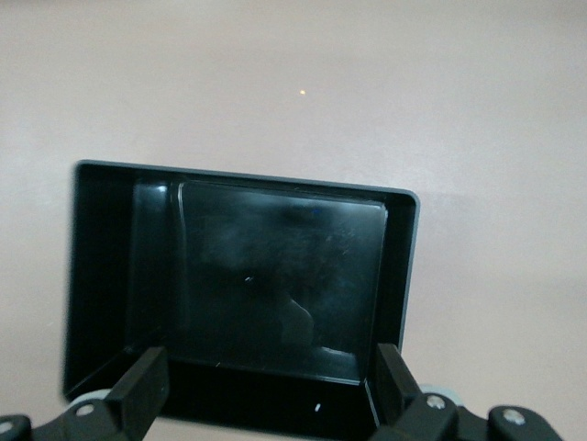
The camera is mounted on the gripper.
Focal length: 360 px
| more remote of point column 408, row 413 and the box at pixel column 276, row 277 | the box at pixel column 276, row 277 |
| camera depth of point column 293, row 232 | 16 in |
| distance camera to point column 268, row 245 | 16 in |
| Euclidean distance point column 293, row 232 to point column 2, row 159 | 15 in |
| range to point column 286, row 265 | 16 in |
